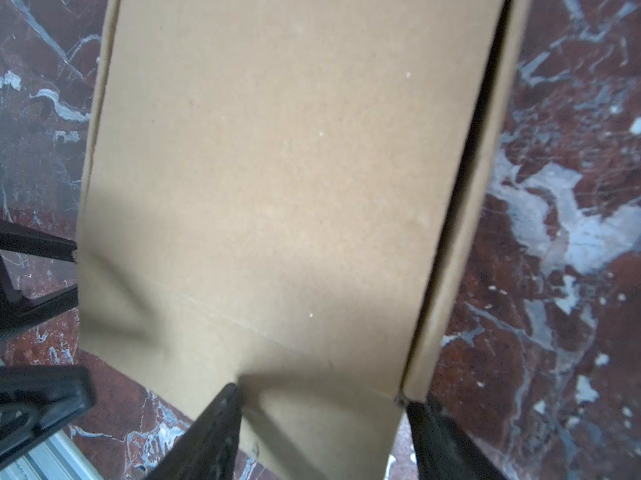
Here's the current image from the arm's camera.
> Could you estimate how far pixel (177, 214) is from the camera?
Close to 102mm.
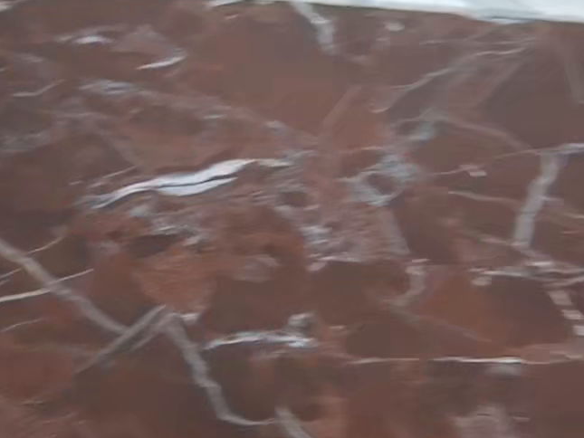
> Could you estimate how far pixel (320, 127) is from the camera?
Close to 414mm.
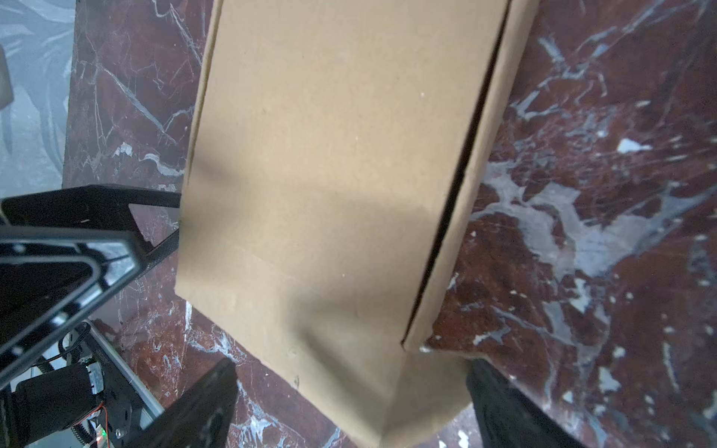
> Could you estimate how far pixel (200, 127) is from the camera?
Close to 146mm.
